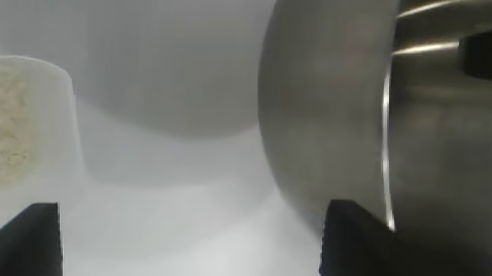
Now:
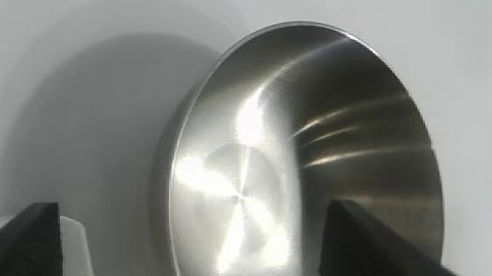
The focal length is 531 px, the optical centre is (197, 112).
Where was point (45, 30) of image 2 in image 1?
out of view
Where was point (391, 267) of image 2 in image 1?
on the gripper
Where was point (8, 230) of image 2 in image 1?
on the gripper
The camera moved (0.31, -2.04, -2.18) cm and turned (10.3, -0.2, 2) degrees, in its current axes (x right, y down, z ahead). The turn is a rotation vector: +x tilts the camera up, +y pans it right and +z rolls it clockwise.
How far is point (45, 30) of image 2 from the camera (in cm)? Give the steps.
Same point in image 1: out of view, so can't triangulate
Estimated depth ≈ 31.5 cm
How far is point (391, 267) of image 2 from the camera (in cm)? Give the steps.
Same point in image 1: it moves with the camera, so can't triangulate
Estimated depth ≈ 9.0 cm
